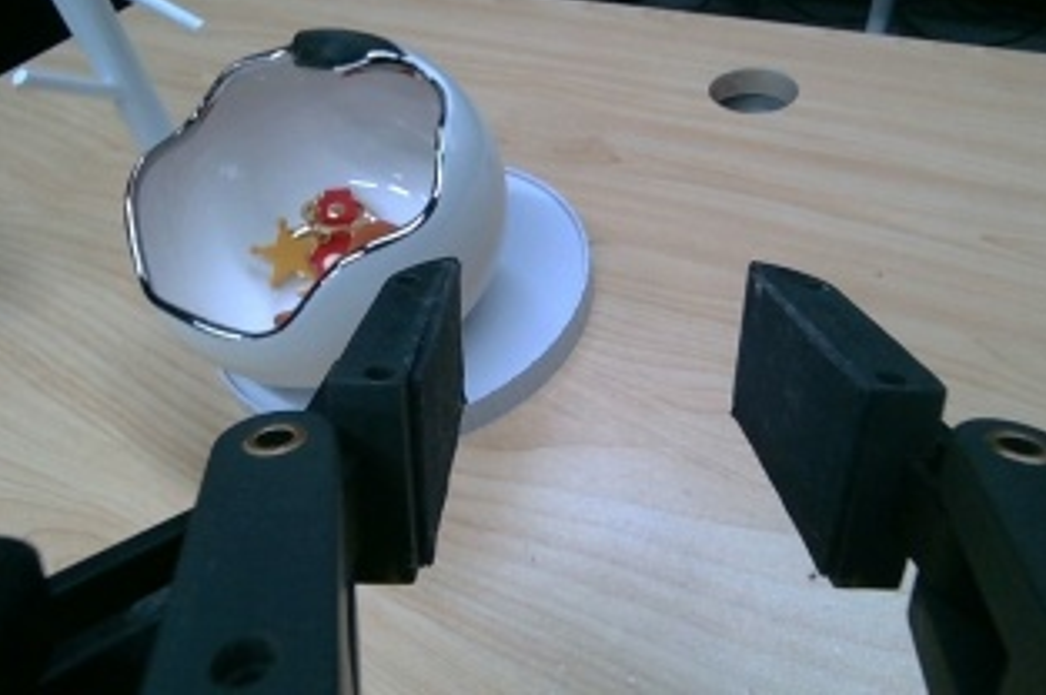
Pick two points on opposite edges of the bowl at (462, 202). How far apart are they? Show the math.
Real size ≈ 13.0 cm
Edges: (146, 289), (483, 120)
Size in the image = √((483 - 146)² + (289 - 120)²) = 377 px
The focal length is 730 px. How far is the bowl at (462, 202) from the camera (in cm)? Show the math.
Distance from the camera = focal length × real size / size in the image = 730 × 13.0 / 377 = 25.2 cm
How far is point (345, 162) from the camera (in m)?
0.324
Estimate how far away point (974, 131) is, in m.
0.364
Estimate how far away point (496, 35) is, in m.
0.503
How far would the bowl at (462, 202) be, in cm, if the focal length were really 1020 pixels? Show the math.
Distance from the camera = focal length × real size / size in the image = 1020 × 13.0 / 377 = 35.2 cm
